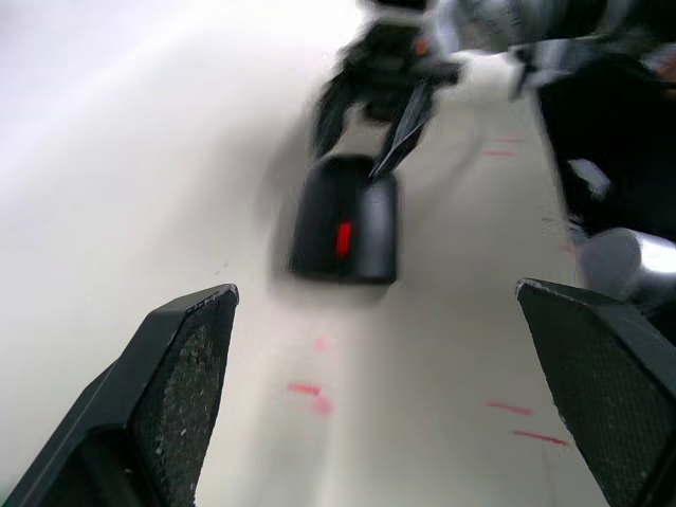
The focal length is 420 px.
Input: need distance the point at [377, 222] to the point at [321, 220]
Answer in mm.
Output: approx. 31mm
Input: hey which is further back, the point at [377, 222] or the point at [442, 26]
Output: the point at [442, 26]
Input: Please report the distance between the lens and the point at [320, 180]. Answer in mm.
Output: approx. 247mm
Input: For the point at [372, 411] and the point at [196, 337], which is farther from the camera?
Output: the point at [372, 411]
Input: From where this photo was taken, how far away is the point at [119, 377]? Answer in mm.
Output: approx. 61mm
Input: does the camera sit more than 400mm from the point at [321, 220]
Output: no
